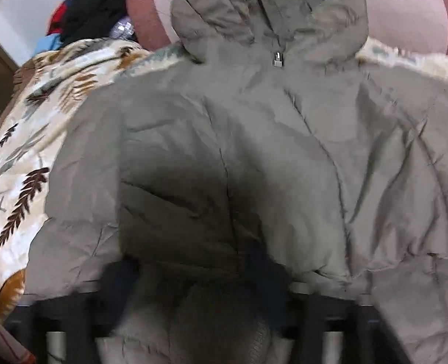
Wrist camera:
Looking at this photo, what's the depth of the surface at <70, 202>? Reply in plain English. Looks like 7.4 inches.
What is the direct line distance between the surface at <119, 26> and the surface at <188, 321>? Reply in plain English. 24.5 inches
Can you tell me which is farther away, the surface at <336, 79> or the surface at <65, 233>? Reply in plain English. The surface at <336, 79> is further.
